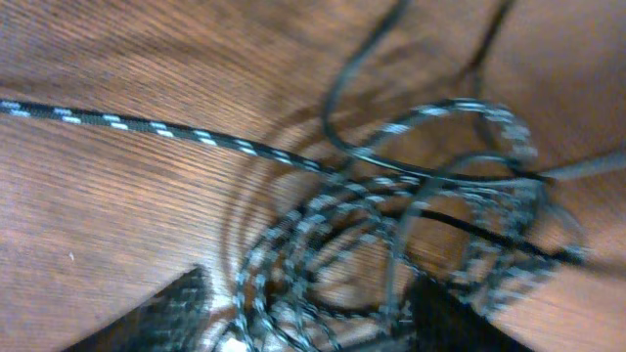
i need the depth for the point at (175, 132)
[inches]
~4.3 inches

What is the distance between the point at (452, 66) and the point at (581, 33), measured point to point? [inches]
~3.4 inches

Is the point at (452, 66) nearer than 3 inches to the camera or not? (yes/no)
no

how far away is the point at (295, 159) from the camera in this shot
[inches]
~5.0 inches

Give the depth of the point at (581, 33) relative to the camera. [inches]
~6.5 inches

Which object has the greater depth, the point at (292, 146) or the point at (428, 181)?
the point at (428, 181)

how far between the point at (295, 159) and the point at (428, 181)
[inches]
~2.7 inches

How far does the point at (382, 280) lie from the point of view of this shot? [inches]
~6.8 inches

